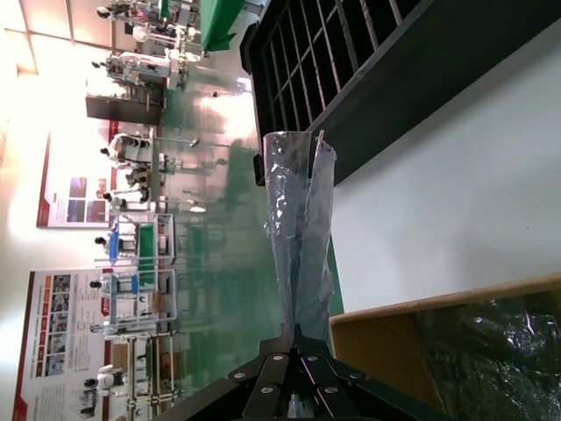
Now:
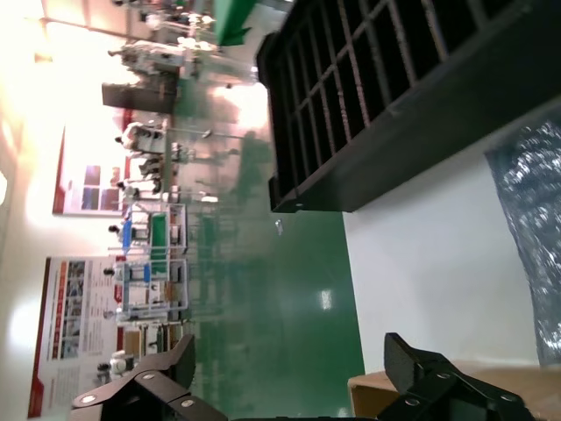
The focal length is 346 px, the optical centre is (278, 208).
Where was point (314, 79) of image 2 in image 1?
[294, 61]
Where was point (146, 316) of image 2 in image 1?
[134, 328]
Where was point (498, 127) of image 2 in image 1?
[454, 93]
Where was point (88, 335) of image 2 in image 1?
[73, 350]
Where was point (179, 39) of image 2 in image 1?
[165, 50]
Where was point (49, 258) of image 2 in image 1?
[33, 272]
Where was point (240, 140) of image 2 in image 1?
[227, 149]
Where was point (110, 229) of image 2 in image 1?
[96, 241]
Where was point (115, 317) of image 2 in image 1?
[102, 330]
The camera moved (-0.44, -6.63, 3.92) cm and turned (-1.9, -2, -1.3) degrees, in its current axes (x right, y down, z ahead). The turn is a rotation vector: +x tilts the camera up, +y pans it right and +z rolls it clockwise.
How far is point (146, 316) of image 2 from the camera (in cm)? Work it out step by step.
Match in image 1: (134, 328)
Lens distortion: small
Corrected for the turn = (134, 328) rotated by (1.9, 2, 1.3) degrees = (147, 311)
Parallax in y = 311 − 316 = -5 px, too small to triangulate
Depth by eye ≈ 612.8 cm
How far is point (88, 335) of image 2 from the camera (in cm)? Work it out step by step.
Match in image 1: (73, 350)
Lens distortion: small
Corrected for the turn = (73, 350) rotated by (1.9, 2, 1.3) degrees = (89, 330)
Parallax in y = 330 − 335 = -5 px, too small to triangulate
Depth by eye ≈ 616.4 cm
